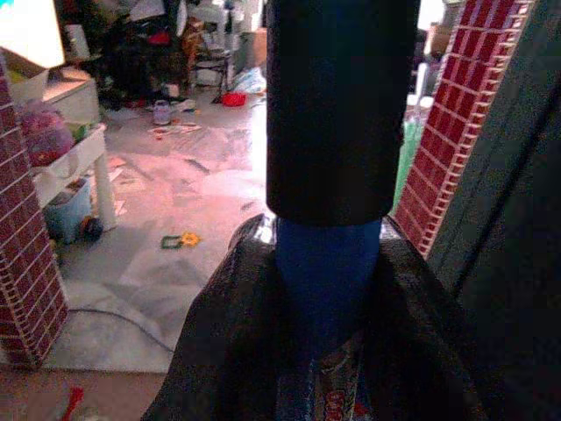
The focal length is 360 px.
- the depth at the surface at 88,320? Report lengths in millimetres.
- 1006 millimetres
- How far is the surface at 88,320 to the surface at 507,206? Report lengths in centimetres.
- 107.3 centimetres
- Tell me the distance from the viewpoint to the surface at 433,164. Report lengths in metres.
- 0.740 metres
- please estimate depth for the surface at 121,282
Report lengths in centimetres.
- 114.2 centimetres
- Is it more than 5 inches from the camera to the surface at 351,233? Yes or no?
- no
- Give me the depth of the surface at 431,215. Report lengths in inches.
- 29.0 inches
